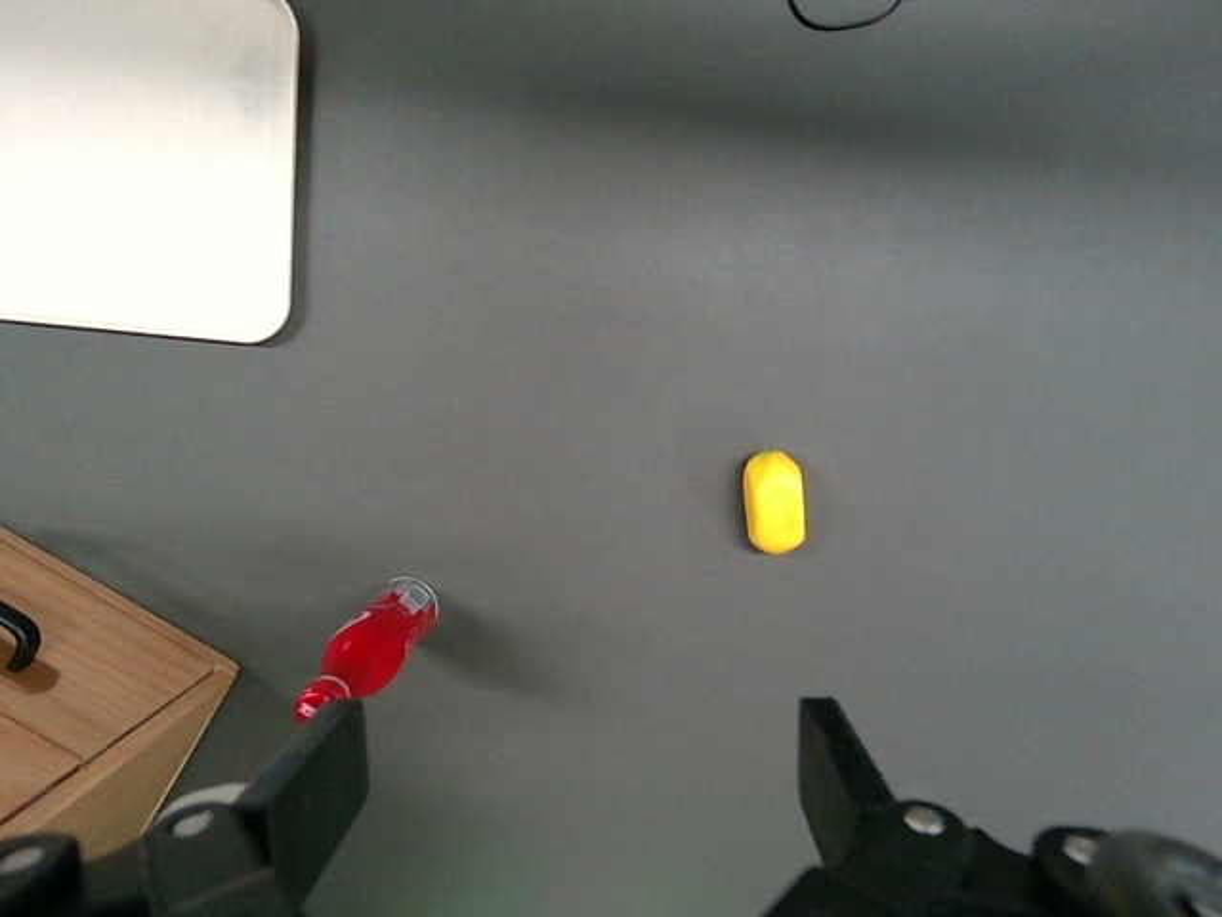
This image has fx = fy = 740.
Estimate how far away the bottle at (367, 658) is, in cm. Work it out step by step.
True size ≈ 5.0 cm
Opposite edges: (339, 630), (391, 681)
Apparent size = √((391 - 339)² + (681 - 630)²) = 73 px
Distance = focal length × true size / apparent size = 740 × 5.0 / 73 = 50.7 cm
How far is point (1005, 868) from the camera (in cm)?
9.3
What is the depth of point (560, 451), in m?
0.601
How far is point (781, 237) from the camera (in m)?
0.575
